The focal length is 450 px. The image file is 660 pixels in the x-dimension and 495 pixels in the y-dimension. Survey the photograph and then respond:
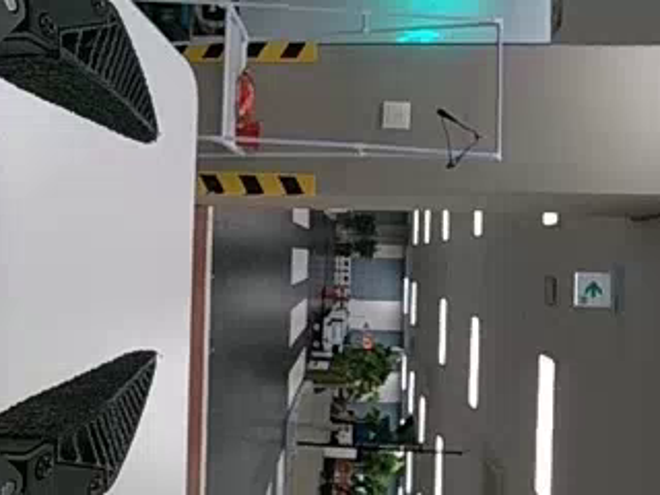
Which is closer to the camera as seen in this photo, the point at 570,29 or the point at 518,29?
the point at 518,29

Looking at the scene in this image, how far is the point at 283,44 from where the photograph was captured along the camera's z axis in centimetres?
210.9

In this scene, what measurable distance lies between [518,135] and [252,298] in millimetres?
2984

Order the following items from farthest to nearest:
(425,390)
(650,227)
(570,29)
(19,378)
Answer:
1. (425,390)
2. (570,29)
3. (650,227)
4. (19,378)

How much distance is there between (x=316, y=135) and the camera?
2.065 metres

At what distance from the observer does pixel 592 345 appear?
3.199 meters

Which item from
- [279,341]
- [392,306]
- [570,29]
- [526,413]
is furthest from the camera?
[392,306]

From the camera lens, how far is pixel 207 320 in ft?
9.808

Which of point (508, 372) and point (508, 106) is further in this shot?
point (508, 372)

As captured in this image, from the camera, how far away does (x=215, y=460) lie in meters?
3.283

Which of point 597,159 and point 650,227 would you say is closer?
point 597,159

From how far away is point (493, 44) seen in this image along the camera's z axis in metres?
2.028

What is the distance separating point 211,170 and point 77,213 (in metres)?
1.812

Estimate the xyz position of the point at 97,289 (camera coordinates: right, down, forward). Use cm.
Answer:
(-19.2, 3.5, 36.8)

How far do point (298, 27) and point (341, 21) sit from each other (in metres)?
0.211

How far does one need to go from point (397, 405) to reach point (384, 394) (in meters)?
0.335

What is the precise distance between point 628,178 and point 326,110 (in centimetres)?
137.6

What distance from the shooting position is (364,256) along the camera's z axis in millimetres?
10271

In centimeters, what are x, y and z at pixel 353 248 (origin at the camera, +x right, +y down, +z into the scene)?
(53.8, 2.3, 1024.8)

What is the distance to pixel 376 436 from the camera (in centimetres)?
822.0

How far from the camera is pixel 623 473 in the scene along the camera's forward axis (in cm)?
280.3

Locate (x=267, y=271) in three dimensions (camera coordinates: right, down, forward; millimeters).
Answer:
(-706, 266, 5013)

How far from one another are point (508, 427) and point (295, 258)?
12.450ft
